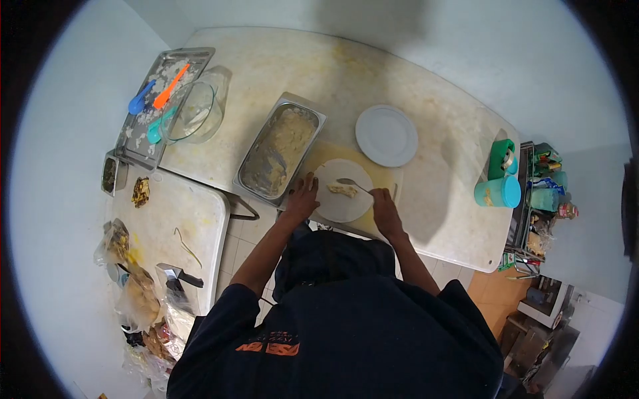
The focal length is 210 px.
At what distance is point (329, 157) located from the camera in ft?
2.189

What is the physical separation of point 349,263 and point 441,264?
4.687ft

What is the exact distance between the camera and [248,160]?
61.4 centimetres

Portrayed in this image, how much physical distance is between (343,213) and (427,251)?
34.5 centimetres

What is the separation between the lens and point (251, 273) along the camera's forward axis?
365mm

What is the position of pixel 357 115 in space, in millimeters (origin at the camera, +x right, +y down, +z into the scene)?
(115, -321, 656)

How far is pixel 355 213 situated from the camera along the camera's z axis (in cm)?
64.6

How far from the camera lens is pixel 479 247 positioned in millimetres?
669

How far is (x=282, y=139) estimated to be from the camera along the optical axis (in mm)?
656

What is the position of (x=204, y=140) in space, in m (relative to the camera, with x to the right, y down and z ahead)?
(-0.435, -0.246, 0.625)

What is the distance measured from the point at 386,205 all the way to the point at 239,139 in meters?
0.548

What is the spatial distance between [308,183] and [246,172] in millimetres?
208

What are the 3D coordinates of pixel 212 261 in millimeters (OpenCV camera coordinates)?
(-411, 199, 657)

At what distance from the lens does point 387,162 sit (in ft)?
2.171

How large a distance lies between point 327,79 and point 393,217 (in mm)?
540

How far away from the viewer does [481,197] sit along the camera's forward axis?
2.164 ft

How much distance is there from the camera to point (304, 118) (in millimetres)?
658

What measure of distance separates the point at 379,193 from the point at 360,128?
25.2 centimetres
